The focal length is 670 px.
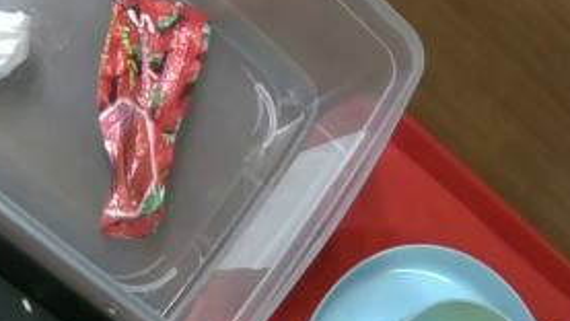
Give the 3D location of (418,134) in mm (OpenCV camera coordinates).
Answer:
(84, -16, 429)

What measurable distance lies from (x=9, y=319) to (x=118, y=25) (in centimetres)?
16.0

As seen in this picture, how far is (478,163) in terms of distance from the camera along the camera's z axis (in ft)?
1.522

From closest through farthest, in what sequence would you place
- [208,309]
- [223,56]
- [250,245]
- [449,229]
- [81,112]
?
[208,309] < [250,245] < [81,112] < [223,56] < [449,229]

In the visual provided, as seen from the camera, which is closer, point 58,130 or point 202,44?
point 58,130

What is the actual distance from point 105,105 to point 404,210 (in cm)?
19.5

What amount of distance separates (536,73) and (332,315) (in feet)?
0.850

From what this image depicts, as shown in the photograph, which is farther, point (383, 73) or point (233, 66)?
point (233, 66)

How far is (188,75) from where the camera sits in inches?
14.09

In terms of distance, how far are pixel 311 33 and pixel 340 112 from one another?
0.045m

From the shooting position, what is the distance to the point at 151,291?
336mm

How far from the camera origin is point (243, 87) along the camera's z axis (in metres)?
0.392

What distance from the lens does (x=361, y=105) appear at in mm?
340

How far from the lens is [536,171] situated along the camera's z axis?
48.6cm

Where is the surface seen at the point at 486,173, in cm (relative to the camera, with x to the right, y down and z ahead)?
(13.7, 1.0, 46.5)

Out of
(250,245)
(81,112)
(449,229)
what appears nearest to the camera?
(250,245)

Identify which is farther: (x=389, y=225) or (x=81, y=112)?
(x=389, y=225)

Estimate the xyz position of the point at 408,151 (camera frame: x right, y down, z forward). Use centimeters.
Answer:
(7.8, -0.5, 43.2)

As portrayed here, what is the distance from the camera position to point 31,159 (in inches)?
12.92

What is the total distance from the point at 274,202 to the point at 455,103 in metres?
0.190

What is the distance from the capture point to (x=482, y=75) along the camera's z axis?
487mm

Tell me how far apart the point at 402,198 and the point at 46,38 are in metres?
0.230

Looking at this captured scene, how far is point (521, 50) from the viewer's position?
1.674 ft
